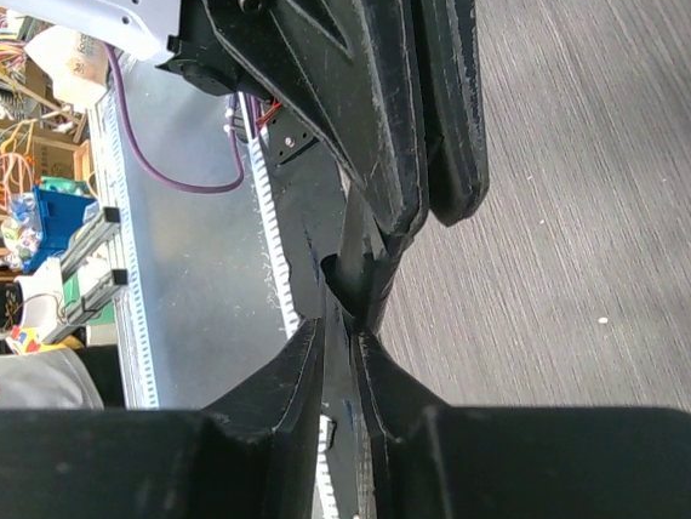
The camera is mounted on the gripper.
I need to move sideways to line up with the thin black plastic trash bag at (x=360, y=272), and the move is 0.7 centimetres right.
